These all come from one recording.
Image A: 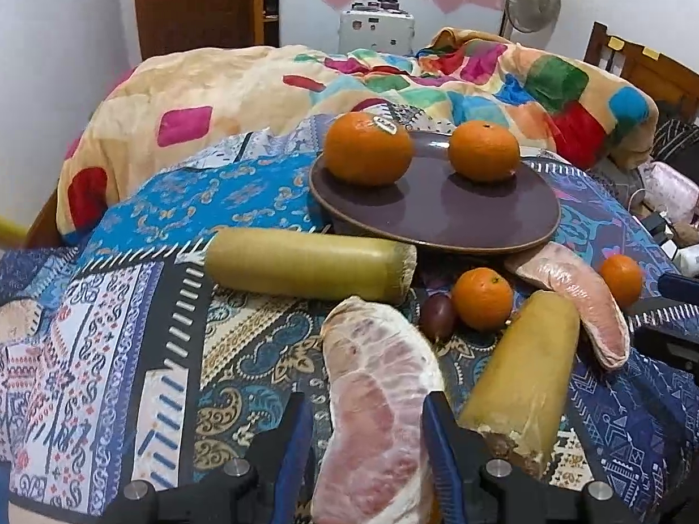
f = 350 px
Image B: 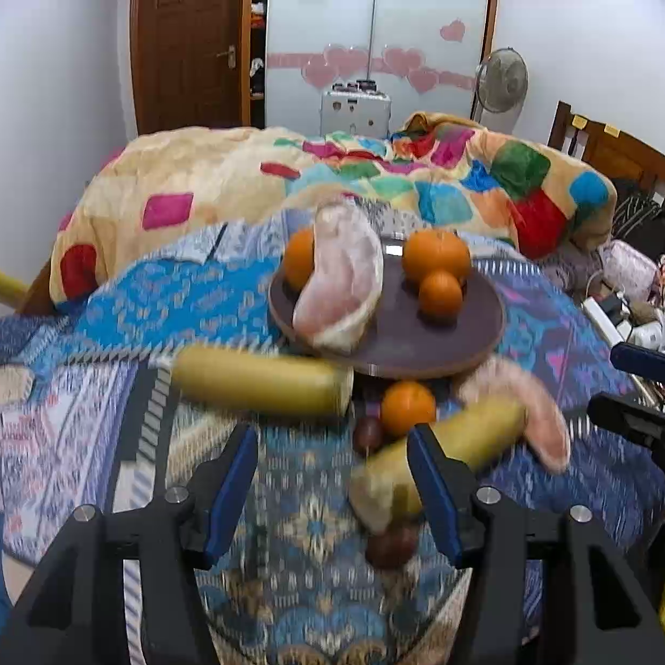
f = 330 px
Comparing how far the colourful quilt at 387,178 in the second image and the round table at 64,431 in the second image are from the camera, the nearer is the round table.
